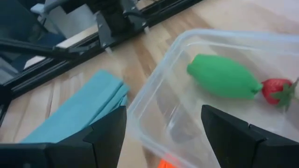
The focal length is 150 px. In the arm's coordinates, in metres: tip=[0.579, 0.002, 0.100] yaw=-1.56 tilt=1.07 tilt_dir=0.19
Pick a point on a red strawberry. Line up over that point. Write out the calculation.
Red strawberry: pixel (276, 91)
Where the gripper would land: (186, 152)
Gap right in the picture: about 0.112 m
Gap up in the picture: about 0.046 m
Picture right, in the arm's axes = (cos(yaw), sin(yaw)) = (cos(-1.56), sin(-1.56)) = (0.011, -1.000)
Picture up, in the arm's axes = (-sin(yaw), cos(yaw)) = (1.000, 0.011)
Move = gap right * picture right + gap up * picture up = 0.112 * (0.011, -1.000) + 0.046 * (1.000, 0.011) = (0.047, -0.111) m
New position = tip + move = (0.579, 0.002) + (0.047, -0.111) = (0.626, -0.109) m
Distance to move = sqrt(0.047^2 + (-0.111)^2) = 0.121 m
Lined up before the move (within 0.02 m)? 0.121 >= 0.02, so no
